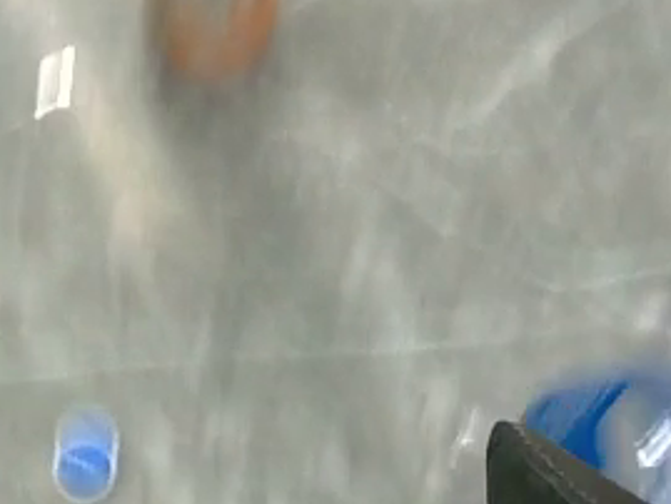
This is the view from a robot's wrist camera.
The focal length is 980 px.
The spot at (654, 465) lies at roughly 32.9cm from the camera.
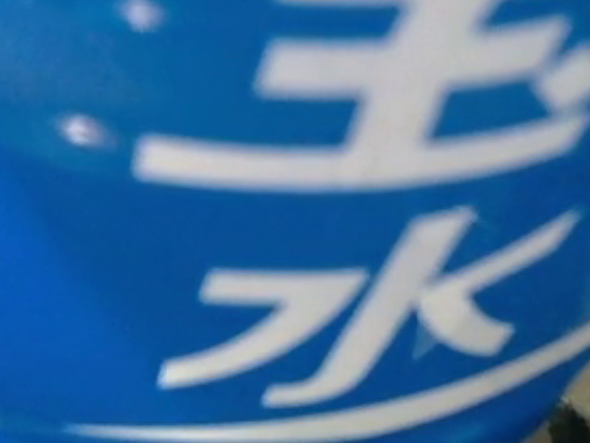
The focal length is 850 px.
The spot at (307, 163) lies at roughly 4.4cm from the camera.
